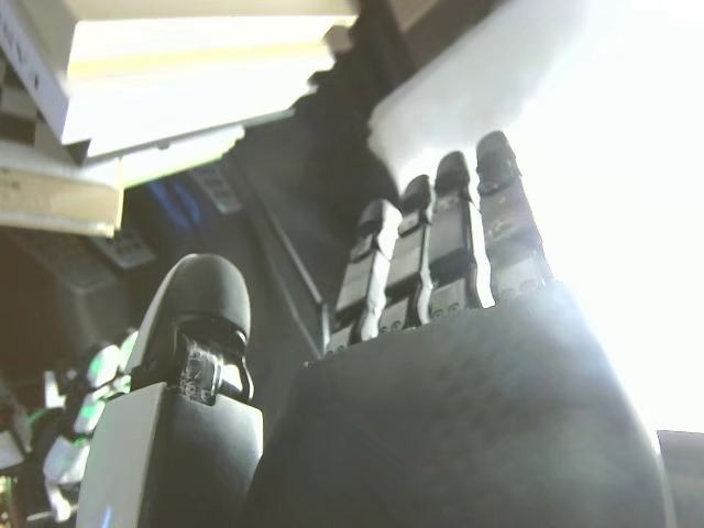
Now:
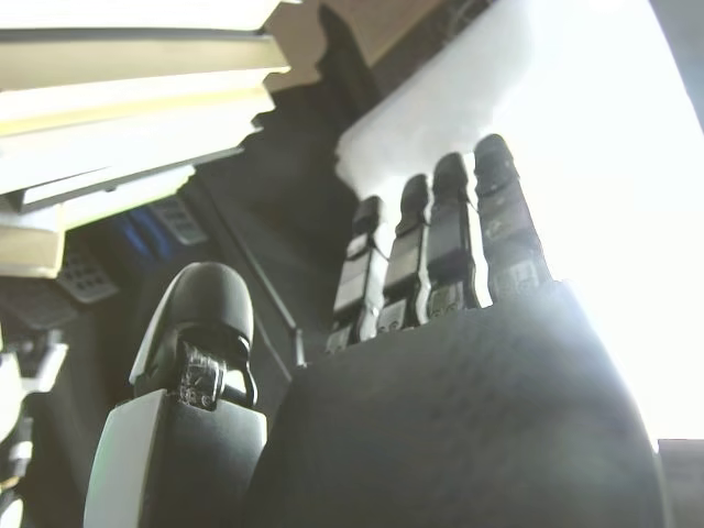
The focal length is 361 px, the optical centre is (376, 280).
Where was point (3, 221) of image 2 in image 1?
[65, 174]
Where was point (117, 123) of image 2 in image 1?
[183, 72]
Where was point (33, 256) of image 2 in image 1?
[93, 212]
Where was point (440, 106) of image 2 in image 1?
[485, 74]
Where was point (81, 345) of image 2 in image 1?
[115, 310]
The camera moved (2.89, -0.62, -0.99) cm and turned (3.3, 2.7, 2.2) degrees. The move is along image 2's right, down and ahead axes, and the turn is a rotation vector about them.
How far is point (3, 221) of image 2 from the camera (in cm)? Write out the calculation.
Match in image 1: (65, 174)
Lens distortion: too large to triangulate
Depth ≈ 19.5 cm
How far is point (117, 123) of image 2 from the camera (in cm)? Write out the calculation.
Match in image 1: (183, 72)
Lens distortion: small
Without the rotation = (183, 72) rotated by (-3.3, -2.7, -2.2) degrees = (159, 101)
Shift in x = 159 - 117 = 42 px
Pixels from centre = 159 - 376 = -217 px
Depth = (focal length × move right - pixels from centre × move ahead) / shift = (361 × 2.89 - (-217) × (-0.99)) / 42 = (1043.29 - 214.83) / 42 = 828.46 / 42 = 19.7 cm
